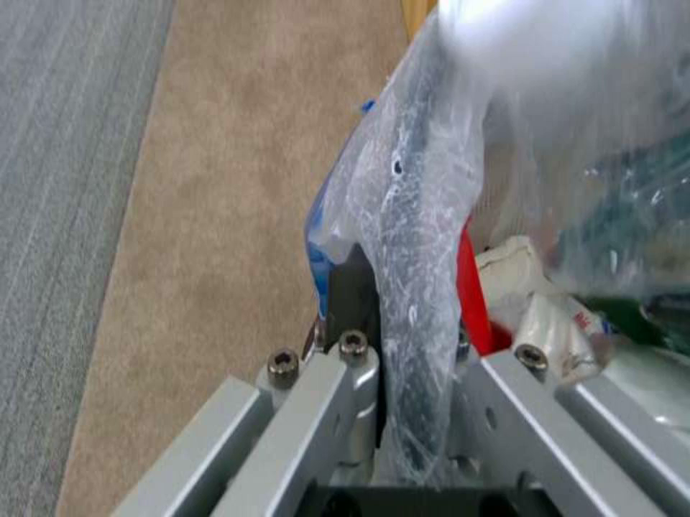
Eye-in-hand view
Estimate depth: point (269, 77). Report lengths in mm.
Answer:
717
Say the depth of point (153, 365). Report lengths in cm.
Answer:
49.4
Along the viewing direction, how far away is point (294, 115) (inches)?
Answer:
26.2
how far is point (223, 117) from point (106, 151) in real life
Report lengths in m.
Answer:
0.233
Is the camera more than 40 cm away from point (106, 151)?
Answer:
yes
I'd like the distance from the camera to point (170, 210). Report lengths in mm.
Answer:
602
